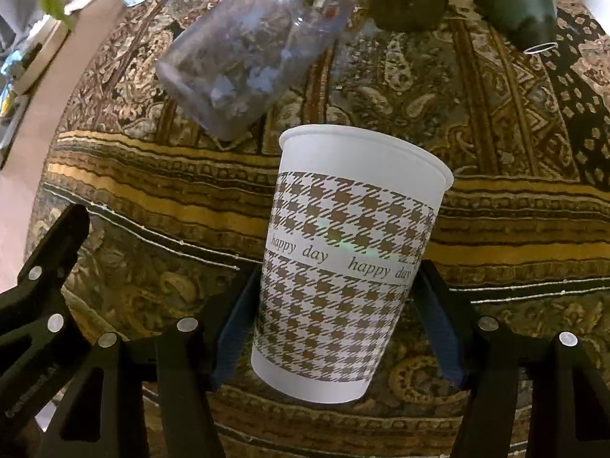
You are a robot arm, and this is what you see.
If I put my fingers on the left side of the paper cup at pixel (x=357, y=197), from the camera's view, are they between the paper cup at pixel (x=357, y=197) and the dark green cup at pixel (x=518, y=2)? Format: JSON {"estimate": "no"}
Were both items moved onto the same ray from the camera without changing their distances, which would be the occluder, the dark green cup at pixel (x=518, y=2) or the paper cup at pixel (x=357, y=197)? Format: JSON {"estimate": "the paper cup"}
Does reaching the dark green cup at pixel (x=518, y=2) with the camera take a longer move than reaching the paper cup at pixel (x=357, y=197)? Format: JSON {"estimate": "yes"}
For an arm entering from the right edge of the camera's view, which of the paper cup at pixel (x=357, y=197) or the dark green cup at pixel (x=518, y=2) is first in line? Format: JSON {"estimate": "the dark green cup"}
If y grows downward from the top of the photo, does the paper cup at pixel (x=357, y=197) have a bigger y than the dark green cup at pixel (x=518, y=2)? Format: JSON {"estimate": "yes"}
